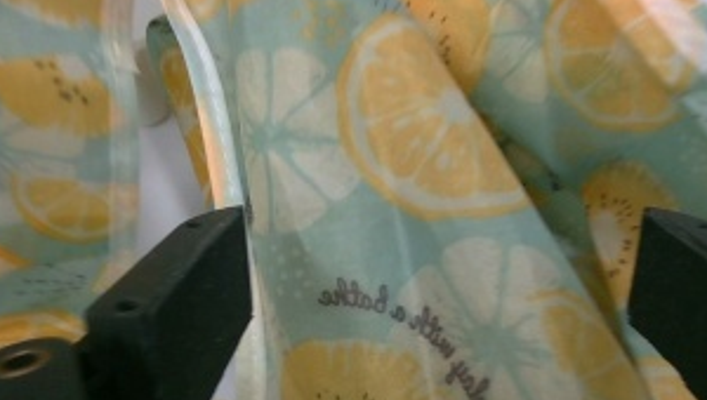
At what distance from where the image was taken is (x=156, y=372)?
6.7cm

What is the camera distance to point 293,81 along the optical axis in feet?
0.418

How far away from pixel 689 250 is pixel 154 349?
80 millimetres

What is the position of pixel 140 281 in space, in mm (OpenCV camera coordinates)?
(-29, 11, 74)

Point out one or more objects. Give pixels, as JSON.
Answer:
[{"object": "cloth", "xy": [418, 142]}, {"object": "cream strap", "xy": [199, 43]}]

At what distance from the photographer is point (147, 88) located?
22.0 centimetres

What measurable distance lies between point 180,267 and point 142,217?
141 millimetres

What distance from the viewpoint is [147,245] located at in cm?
19.8

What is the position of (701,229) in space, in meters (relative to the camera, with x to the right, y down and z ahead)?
(0.058, 0.005, 0.080)

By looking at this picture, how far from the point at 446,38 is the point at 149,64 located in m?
0.120

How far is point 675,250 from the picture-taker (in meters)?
0.080

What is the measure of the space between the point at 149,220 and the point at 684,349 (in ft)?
0.601

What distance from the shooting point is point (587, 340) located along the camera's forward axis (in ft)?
0.312

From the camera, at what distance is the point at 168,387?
6.9cm

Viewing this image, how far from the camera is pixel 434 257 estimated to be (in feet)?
0.324
